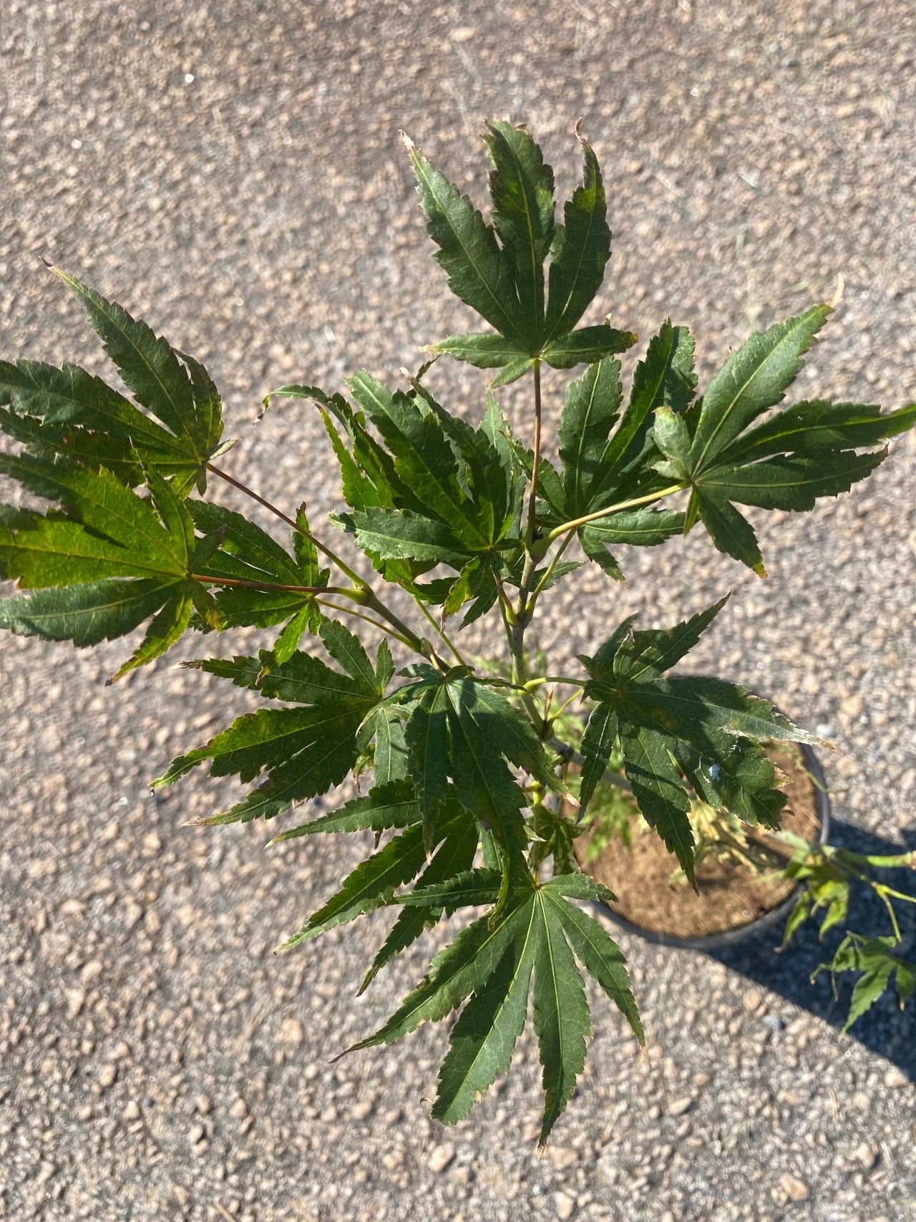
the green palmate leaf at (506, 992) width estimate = 9.9 centimeters.
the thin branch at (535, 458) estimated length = 6.4 centimeters.
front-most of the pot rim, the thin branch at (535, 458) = The thin branch.
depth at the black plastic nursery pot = 70.9 centimeters.
